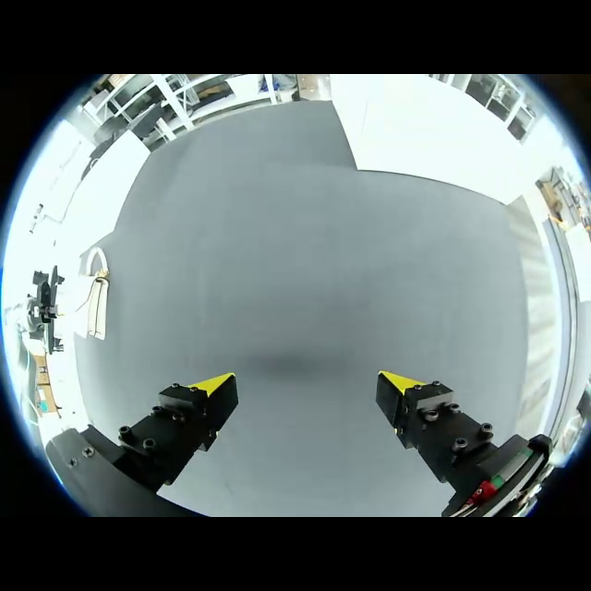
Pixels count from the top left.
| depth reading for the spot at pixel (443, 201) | 9 in |
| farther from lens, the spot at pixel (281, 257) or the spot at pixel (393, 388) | the spot at pixel (281, 257) |
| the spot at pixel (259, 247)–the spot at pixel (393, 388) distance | 8 in |
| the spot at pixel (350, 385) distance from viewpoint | 8 in |
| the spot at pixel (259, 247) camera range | 9 in |
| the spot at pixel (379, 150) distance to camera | 9 in |
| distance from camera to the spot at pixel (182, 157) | 12 in |
